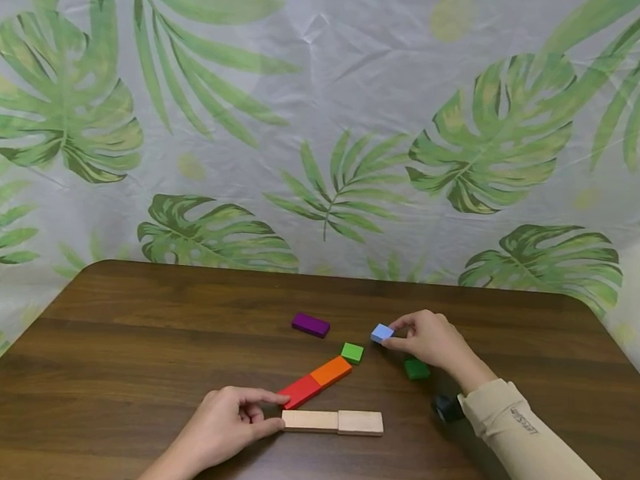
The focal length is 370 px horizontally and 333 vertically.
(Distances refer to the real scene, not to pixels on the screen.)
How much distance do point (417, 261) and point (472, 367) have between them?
28.8cm

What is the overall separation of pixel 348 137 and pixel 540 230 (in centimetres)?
38.0

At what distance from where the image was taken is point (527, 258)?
2.213ft

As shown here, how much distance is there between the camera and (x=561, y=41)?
0.445m

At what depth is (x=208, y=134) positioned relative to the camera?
1.767ft

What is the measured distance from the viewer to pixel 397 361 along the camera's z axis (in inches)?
23.32

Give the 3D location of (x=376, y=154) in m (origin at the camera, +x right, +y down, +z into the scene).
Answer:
(0.083, -0.139, 0.546)

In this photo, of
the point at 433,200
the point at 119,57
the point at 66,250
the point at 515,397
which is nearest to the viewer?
the point at 515,397

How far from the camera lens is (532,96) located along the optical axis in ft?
1.600

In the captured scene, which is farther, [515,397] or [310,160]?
[310,160]

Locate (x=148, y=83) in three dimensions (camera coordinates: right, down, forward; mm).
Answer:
(-234, -238, 511)

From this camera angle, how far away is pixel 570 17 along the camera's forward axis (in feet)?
1.407

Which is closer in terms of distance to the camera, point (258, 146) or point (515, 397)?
point (515, 397)

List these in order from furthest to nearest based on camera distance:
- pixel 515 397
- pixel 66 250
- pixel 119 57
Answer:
pixel 66 250
pixel 119 57
pixel 515 397

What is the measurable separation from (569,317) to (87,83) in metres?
0.901

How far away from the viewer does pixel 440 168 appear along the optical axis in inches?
22.24

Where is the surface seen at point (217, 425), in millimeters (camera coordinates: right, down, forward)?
(-115, 230, 411)

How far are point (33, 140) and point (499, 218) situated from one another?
2.412 ft

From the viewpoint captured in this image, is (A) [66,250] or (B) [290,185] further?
(A) [66,250]

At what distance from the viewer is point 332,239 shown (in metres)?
0.673

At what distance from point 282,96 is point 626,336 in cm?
72.3

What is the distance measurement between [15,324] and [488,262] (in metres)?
0.790

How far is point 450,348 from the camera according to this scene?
47.7cm
